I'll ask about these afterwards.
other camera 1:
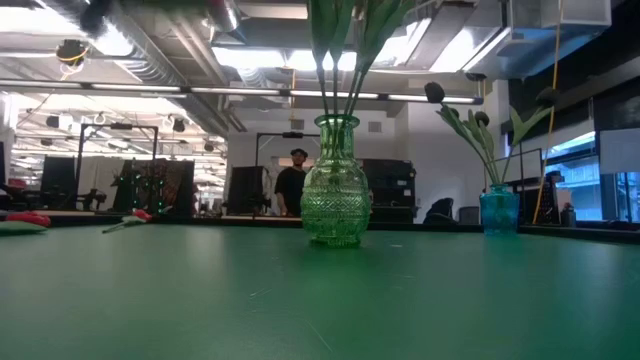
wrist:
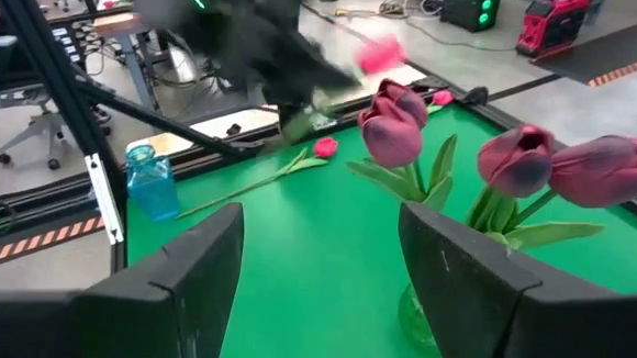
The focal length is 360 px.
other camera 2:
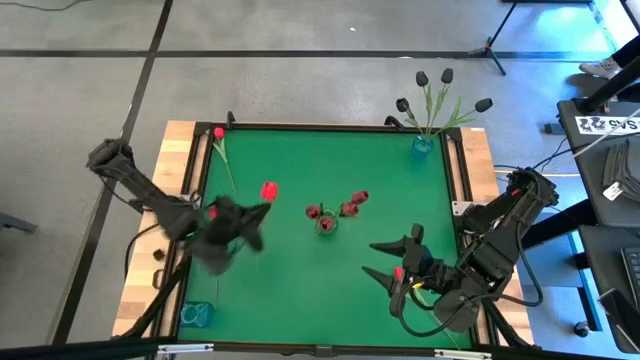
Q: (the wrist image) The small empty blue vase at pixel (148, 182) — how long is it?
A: 13.6 cm
